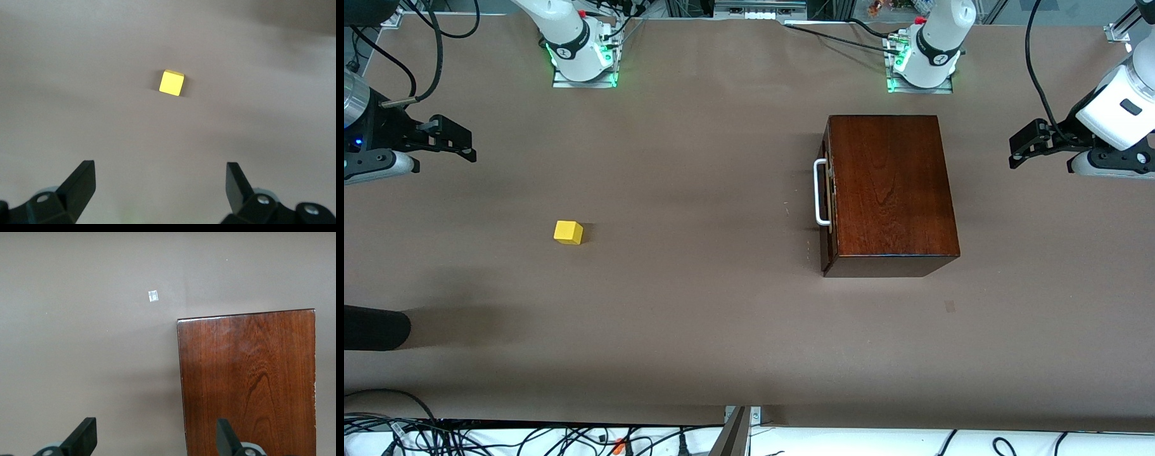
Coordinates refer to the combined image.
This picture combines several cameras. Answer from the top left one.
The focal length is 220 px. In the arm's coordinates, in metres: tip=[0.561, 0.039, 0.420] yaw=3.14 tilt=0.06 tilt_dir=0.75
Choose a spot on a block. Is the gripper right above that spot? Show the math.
Block: at (171, 82)
Going straight down, the gripper lands at: (178, 86)
Error right in the picture ≈ -0.018 m
Error up in the picture ≈ 0.009 m
Picture right, in the arm's axes = (cos(yaw), sin(yaw)) = (cos(3.14), sin(3.14)) = (-1.000, 0.002)
Picture up, in the arm's axes = (-sin(yaw), cos(yaw)) = (-0.002, -1.000)
Move = error right × picture right + error up × picture up = -0.018 × (-1.000, 0.002) + 0.009 × (-0.002, -1.000) = (0.018, -0.009) m
Target = tip + move = (0.561, 0.039) + (0.018, -0.009) = (0.579, 0.030) m
Length of the move = √(0.018² + (-0.009)²) = 0.02012 m
Lined up (within 0.02 m)? 0.02012 ≥ 0.02, so no
